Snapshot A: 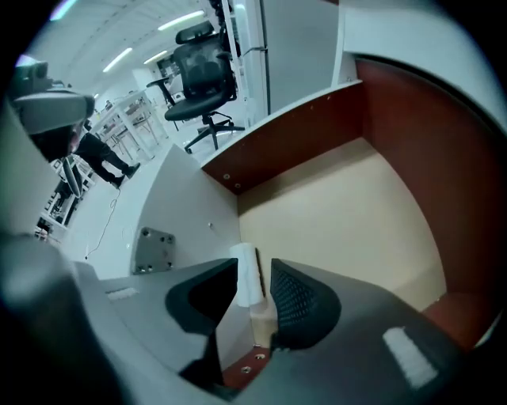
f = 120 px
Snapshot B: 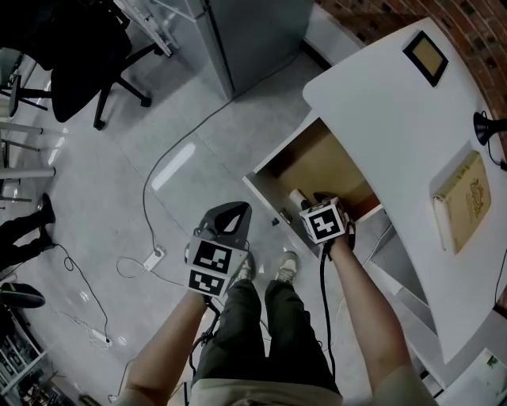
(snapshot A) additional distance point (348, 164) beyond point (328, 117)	25 millimeters
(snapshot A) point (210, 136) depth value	1209 millimeters
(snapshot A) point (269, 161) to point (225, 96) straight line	814 millimeters
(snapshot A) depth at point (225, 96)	644 millimeters
